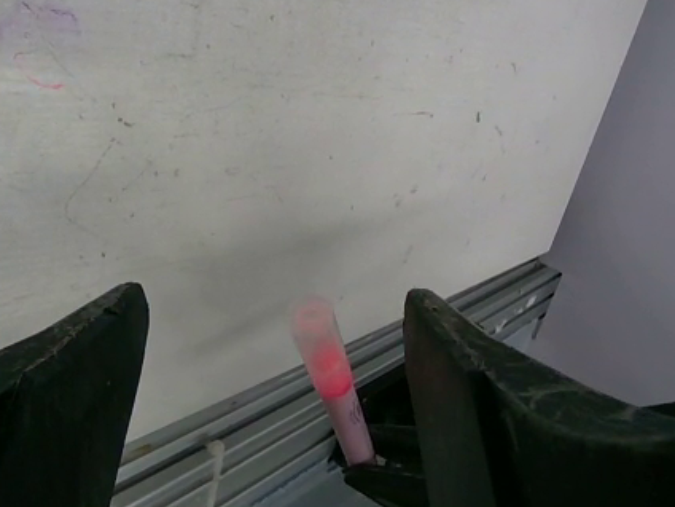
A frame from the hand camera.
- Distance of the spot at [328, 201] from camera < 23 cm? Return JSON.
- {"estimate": false}
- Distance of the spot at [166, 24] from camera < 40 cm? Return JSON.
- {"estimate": true}
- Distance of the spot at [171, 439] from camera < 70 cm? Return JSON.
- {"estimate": true}
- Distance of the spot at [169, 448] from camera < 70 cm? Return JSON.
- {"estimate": true}
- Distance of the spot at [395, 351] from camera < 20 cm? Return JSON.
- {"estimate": false}
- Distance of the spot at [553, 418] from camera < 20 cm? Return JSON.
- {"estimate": true}
